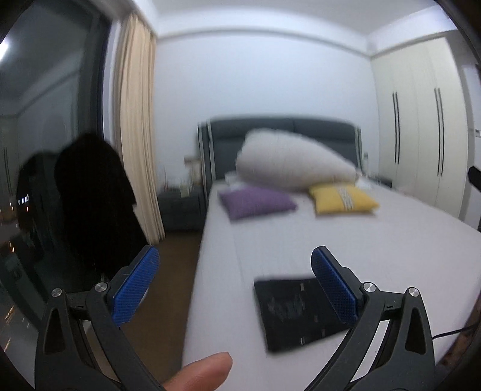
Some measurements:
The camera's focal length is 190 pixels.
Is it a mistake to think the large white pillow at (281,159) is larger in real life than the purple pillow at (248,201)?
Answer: no
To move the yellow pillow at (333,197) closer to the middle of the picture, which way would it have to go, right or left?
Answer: left
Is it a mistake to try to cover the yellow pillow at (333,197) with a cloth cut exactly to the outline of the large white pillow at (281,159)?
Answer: no
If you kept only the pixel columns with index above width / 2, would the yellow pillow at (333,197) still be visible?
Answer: yes
